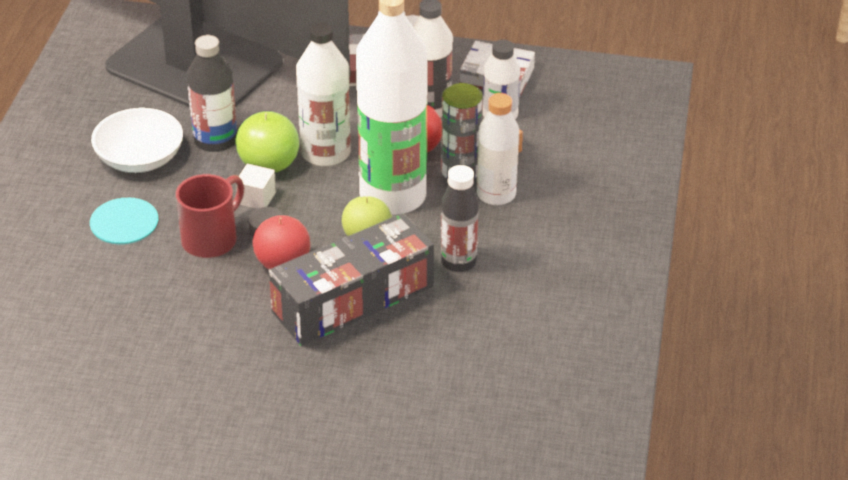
The image puts the coaster at (124, 221) at a depth of 236 centimetres.
The cube at (257, 186) appears at a camera distance of 236 centimetres.
Of pixel (369, 14) and the bottle at (212, 98), the one nearer the lens is the bottle at (212, 98).
Pixel (327, 77) appears at a camera distance of 236 centimetres.
Seen from the camera, of pixel (591, 334) and pixel (119, 60) the further one is pixel (119, 60).
The direct distance between the cube at (257, 186) and the box at (351, 278) works out to 25 centimetres.
The segment joining the bottle at (212, 98) and the coaster at (124, 221) has a length of 20 centimetres.
The camera sees the box at (351, 278) at a depth of 218 centimetres.
